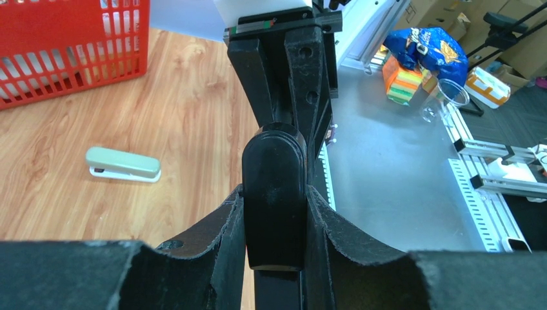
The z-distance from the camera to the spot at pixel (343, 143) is 62.9cm.
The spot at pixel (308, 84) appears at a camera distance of 18.5cm.
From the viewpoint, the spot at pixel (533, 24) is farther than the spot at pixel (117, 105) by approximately 163.3cm.
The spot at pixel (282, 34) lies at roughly 17.3cm from the camera.
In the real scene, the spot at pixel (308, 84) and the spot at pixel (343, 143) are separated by 46.2cm, point to point.
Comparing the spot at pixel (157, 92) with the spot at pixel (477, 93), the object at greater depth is the spot at pixel (477, 93).
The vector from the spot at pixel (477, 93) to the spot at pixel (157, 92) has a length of 302.1cm.
